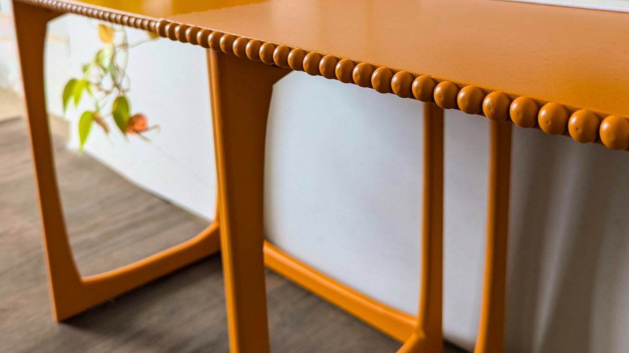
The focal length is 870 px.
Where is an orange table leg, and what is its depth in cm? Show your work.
Pixel: (50, 201)
Edges: (14, 5), (119, 295)
Apparent size = √((119 - 14)² + (295 - 5)²) = 308 px
Physical size ≈ 42.9 cm
Depth = focal length · physical size / apparent size = 870 · 42.9 / 308 = 121.2 cm
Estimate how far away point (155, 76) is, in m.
1.538
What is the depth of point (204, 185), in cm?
150.1
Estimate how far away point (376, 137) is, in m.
1.176
